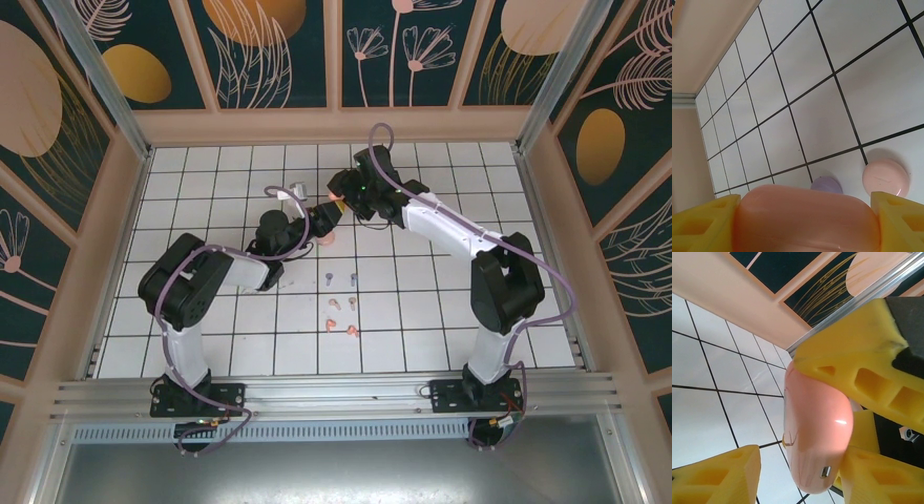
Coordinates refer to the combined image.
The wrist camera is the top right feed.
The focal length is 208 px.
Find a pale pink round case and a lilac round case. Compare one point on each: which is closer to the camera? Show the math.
Pale pink round case: pixel (886, 177), depth ≈ 21.3 cm
Lilac round case: pixel (826, 185), depth ≈ 27.3 cm
Compare the depths: 21.3 < 27.3
Closer: pale pink round case
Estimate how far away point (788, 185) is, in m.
0.358
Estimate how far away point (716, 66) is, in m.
0.528
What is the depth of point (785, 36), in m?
0.333
